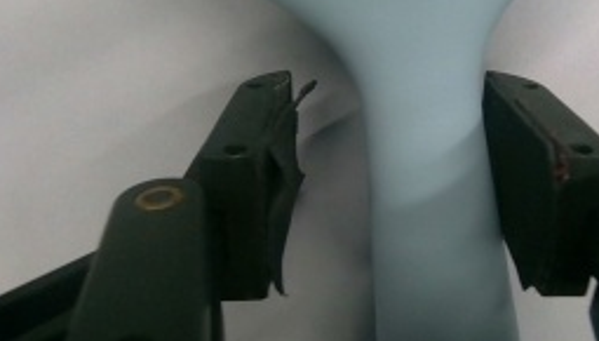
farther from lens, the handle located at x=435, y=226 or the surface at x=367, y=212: The surface at x=367, y=212
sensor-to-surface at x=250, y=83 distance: 10 centimetres
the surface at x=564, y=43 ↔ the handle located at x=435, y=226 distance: 6 centimetres
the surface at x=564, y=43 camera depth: 10 centimetres
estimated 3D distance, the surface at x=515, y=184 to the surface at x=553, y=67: 4 centimetres
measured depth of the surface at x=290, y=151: 9 centimetres
